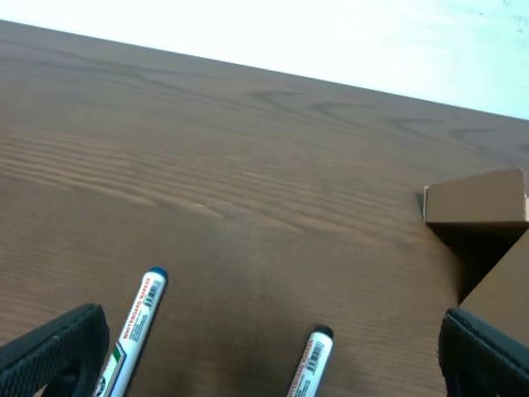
Distance from the end of the fingers to the marker located at (x=131, y=334), please.
A: 16 centimetres
B: 11 centimetres
C: 5 centimetres
D: 7 centimetres
A
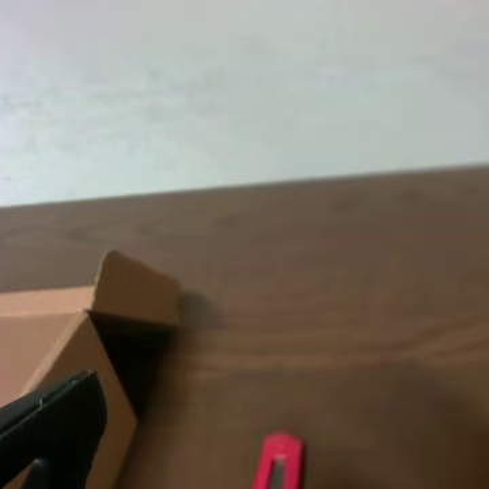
Distance from the end of the fingers to the red marker located at (x=280, y=469), please.
A: 19 centimetres
B: 6 centimetres
C: 10 centimetres
A
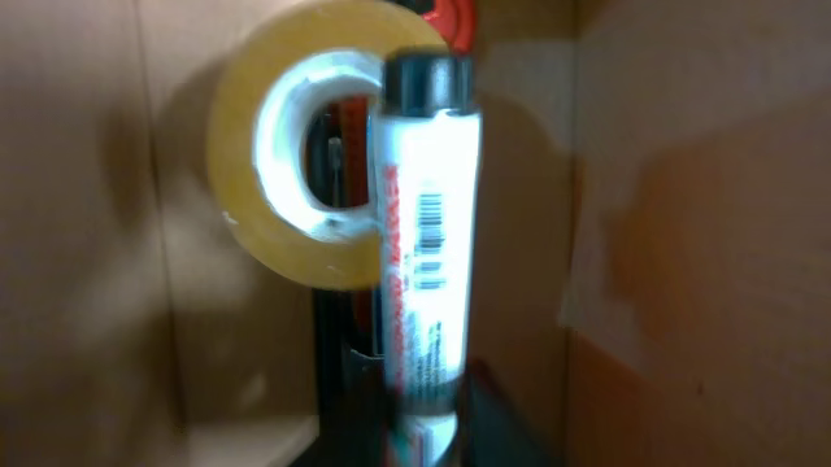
Distance from the end of the fingers to the yellow tape roll, please.
A: 5 centimetres
B: 8 centimetres
C: 3 centimetres
D: 2 centimetres
B
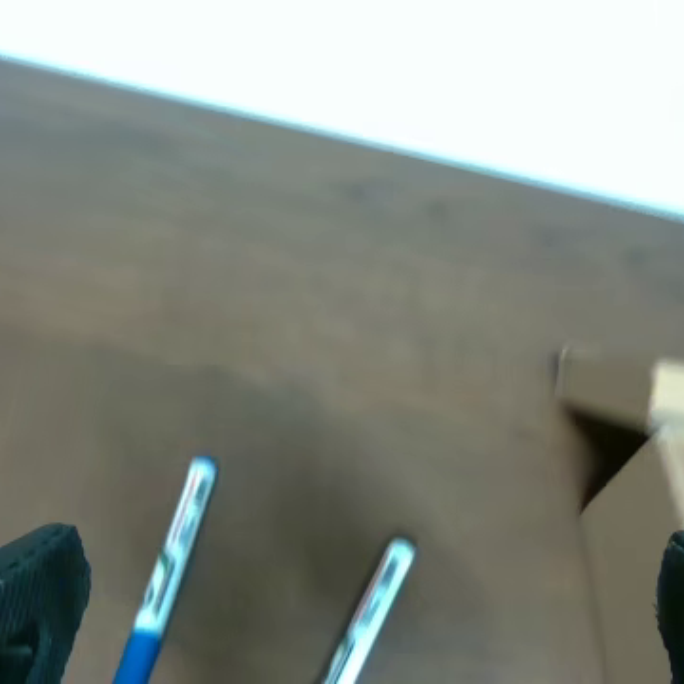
Distance from the end of the fingers to the blue pen located at (x=141, y=652), please.
A: 25 centimetres
B: 10 centimetres
C: 16 centimetres
A
